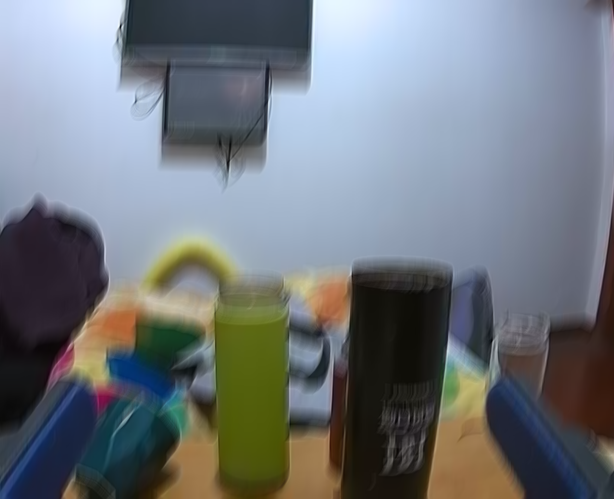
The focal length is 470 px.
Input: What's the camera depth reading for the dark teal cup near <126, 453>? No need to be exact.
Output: 13 inches.
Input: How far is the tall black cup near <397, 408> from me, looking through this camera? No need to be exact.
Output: 10 inches.
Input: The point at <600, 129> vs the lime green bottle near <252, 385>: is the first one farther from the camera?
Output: Yep.
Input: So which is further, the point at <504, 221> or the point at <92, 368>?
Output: The point at <504, 221>.
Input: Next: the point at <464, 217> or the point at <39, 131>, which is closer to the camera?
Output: The point at <39, 131>.
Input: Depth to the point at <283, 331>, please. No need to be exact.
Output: 15 inches.
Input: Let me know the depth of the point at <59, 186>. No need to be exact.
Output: 66 inches.
